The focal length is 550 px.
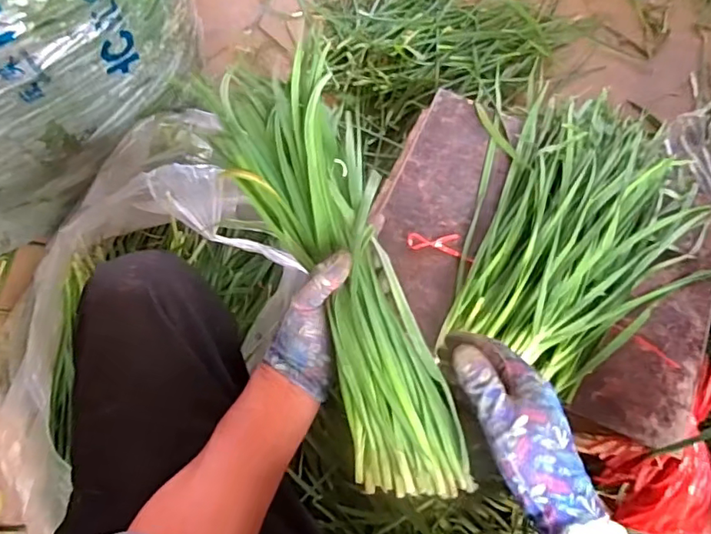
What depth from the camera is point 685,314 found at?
2.271 feet

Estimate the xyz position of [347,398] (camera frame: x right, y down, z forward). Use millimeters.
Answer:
(-7, 108, 456)

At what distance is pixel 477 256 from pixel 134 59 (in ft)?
1.637

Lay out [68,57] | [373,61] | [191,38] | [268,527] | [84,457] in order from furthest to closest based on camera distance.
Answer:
[373,61] → [191,38] → [68,57] → [268,527] → [84,457]

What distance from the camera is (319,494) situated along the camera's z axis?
747mm

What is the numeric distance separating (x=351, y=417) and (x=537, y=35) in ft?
3.221

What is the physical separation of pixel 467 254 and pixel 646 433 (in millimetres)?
289

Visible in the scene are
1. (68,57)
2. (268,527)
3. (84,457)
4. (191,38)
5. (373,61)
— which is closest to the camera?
(84,457)

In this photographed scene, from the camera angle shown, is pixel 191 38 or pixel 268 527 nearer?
pixel 268 527

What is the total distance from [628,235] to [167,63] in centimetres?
66.0

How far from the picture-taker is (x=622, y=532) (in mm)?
387

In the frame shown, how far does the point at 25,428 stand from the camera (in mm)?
699

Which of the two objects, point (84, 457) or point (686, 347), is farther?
point (686, 347)

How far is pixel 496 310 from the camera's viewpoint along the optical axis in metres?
0.639

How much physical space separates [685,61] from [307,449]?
104.7cm

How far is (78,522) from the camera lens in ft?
1.452

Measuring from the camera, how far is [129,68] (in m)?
0.710

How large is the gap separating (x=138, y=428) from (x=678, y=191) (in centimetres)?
71.2

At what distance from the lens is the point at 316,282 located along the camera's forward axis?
0.467 m

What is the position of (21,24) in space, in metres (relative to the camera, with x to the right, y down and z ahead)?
(-0.338, -0.245, 0.558)

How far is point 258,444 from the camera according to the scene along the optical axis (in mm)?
456

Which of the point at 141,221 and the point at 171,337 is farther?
the point at 141,221

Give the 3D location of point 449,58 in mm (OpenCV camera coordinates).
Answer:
(180, -401, 1067)
